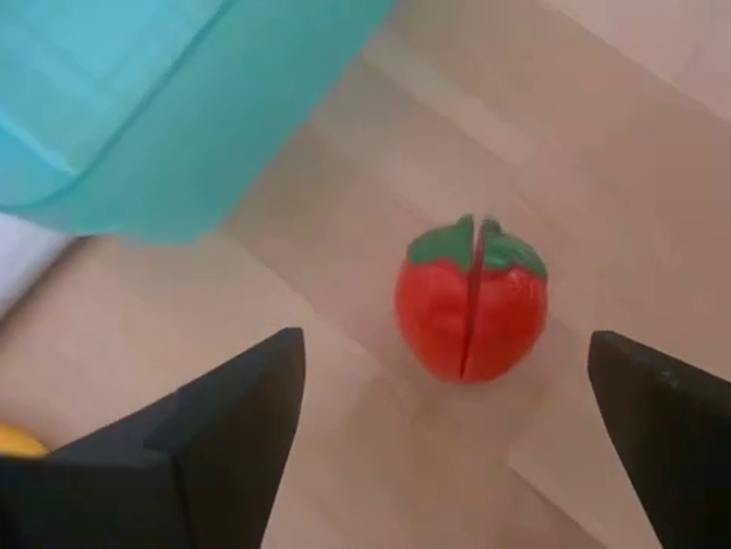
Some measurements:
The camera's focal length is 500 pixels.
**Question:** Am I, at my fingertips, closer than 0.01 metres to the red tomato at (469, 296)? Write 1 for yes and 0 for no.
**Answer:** 0

